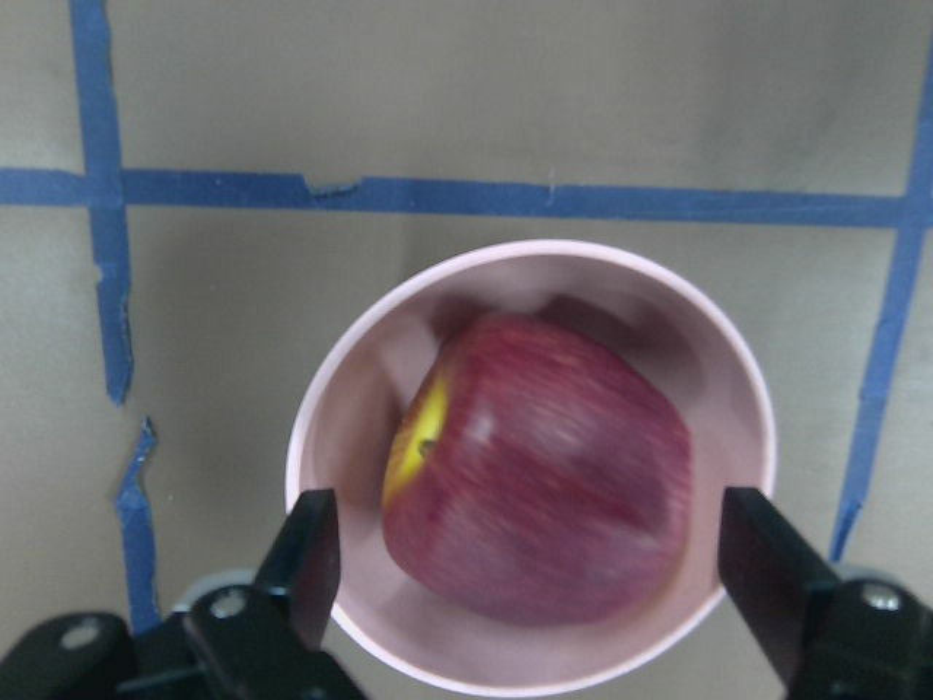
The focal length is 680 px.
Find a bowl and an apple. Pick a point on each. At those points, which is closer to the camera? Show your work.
Bowl: at (610, 295), depth ≈ 19.6 cm
Apple: at (535, 487), depth ≈ 16.5 cm
Depths: 16.5 < 19.6
Closer to the camera: apple
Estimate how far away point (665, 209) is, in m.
0.207
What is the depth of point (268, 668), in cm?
8.2
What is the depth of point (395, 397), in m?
0.203
